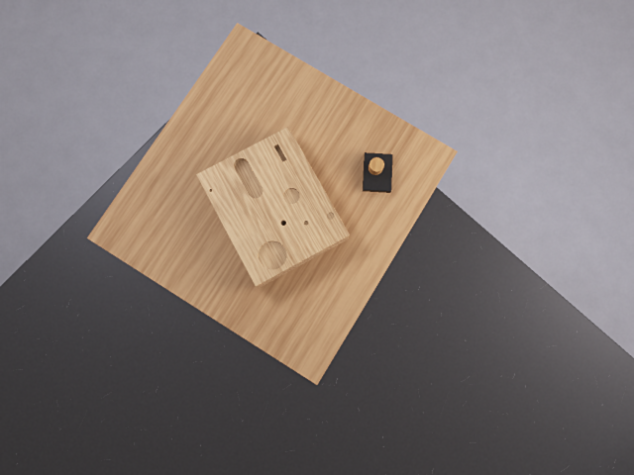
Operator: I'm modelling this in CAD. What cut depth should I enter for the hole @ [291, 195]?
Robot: 0.5 cm
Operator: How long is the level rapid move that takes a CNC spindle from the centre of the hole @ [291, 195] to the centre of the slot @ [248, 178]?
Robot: 7.3 cm
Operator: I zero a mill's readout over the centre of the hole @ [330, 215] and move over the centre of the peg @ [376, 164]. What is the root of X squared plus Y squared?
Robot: 11.3 cm
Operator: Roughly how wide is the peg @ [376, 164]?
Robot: 2.3 cm
